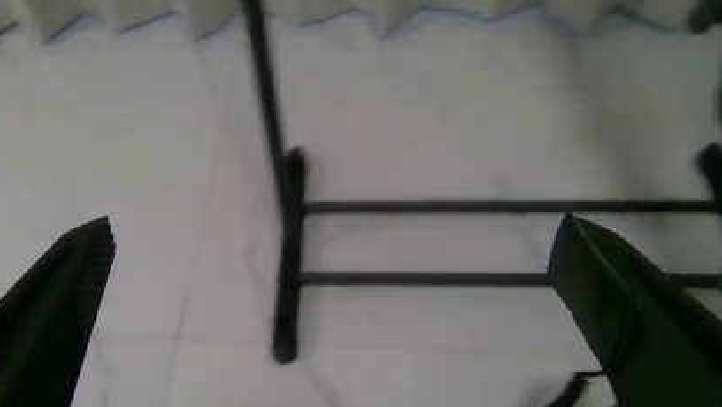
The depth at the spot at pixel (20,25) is 131.1 cm.
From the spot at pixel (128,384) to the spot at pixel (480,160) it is 71.1 cm.
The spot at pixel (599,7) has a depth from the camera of 126.6 cm.
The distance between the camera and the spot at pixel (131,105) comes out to 116.0 cm.
